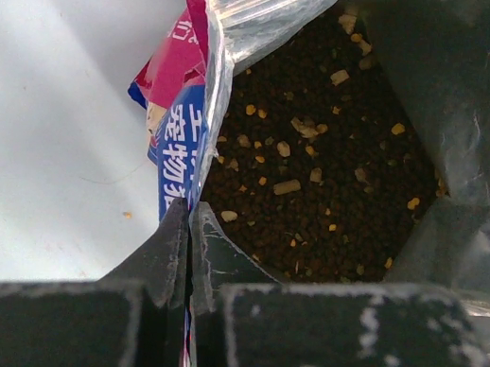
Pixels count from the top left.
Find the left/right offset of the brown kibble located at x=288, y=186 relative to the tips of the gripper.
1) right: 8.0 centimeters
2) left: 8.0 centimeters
1
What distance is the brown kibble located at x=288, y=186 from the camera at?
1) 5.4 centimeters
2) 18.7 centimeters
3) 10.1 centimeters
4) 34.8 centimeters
4
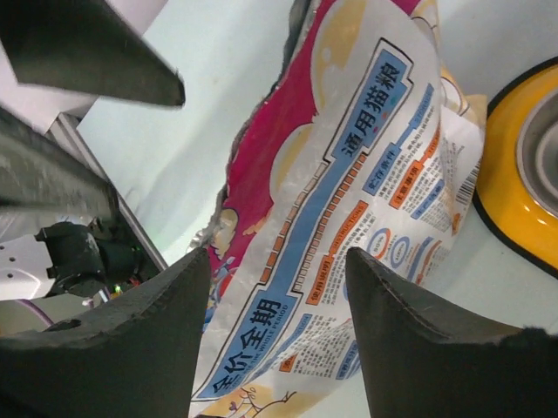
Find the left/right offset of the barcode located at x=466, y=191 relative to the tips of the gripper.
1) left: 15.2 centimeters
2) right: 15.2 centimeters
2
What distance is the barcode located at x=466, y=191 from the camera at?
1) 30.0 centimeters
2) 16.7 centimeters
1
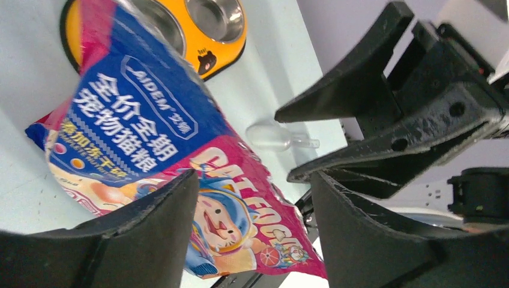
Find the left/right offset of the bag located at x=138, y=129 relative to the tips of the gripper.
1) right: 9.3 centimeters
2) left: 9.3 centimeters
2
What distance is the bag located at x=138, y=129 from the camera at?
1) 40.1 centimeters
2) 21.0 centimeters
2
